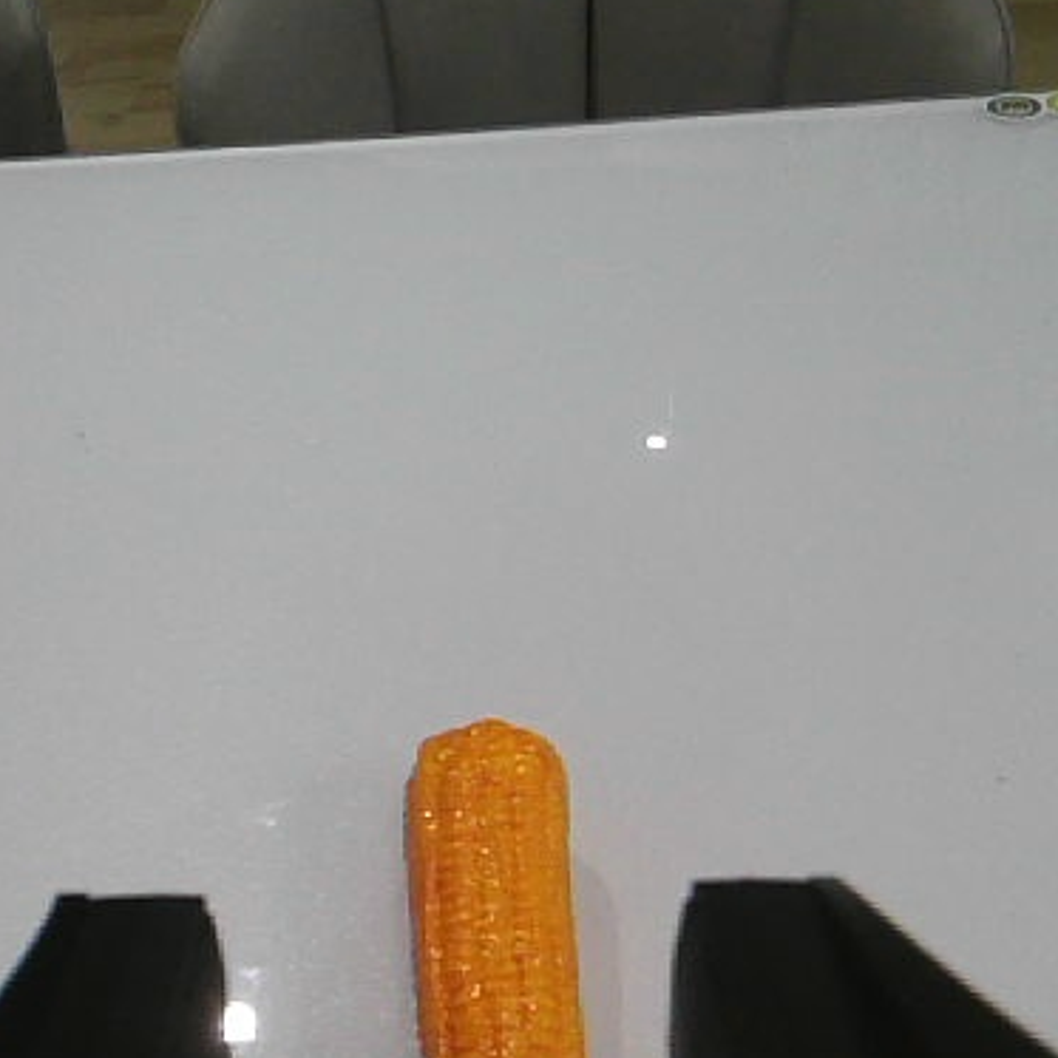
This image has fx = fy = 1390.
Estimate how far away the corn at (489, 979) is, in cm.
34.3
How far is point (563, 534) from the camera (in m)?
0.517
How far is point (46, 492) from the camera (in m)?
0.563
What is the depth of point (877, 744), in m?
0.432
